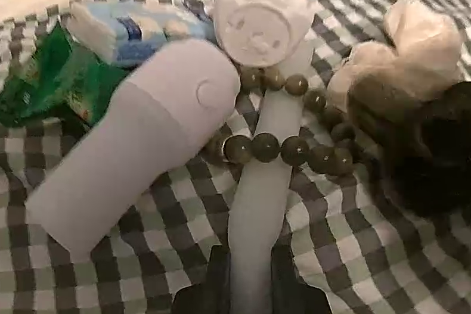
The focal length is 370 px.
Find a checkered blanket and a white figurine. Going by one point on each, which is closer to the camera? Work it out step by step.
Checkered blanket: pixel (411, 280), depth ~ 13.7 cm
White figurine: pixel (262, 24), depth ~ 17.8 cm
Depths: 13.7 < 17.8
Answer: checkered blanket
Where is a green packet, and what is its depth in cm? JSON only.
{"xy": [47, 90], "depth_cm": 14.7}
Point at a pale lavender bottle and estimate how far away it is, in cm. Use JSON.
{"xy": [136, 143], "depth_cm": 12.8}
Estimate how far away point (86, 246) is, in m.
0.123
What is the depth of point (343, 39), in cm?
22.0
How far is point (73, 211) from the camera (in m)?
0.118
